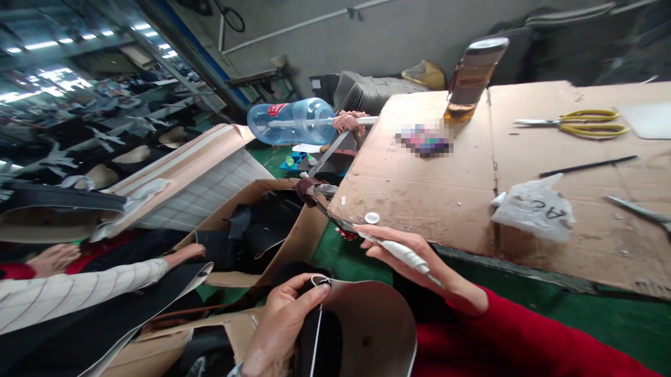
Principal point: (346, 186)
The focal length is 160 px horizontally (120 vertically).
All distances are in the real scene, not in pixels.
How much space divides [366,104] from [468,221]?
876 millimetres

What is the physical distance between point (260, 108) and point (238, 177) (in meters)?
0.581

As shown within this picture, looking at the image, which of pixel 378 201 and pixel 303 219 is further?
pixel 303 219

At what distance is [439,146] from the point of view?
447 millimetres

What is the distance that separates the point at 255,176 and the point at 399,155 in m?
1.027

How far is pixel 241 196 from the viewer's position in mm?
981

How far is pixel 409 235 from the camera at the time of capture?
236mm

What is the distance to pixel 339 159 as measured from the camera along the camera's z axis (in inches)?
50.45

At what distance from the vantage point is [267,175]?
47.73 inches

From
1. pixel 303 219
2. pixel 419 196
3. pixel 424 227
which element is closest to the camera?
pixel 424 227

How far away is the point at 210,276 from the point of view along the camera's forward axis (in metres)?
0.717

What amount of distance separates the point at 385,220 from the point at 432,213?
0.319 ft

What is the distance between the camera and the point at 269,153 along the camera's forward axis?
1979 mm

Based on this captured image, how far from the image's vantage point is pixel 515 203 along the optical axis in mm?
269

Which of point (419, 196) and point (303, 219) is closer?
point (419, 196)

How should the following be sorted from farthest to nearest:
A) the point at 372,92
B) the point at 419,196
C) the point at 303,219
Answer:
the point at 372,92 → the point at 303,219 → the point at 419,196

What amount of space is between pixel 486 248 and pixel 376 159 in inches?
13.69

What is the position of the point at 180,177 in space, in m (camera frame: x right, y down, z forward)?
(-0.877, -0.066, 0.867)

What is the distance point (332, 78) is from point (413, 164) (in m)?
1.562

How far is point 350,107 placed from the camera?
2.916 ft

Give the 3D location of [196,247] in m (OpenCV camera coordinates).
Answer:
(-0.608, 0.333, 0.668)

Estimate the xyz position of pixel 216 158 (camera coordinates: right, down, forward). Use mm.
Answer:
(-732, -212, 932)
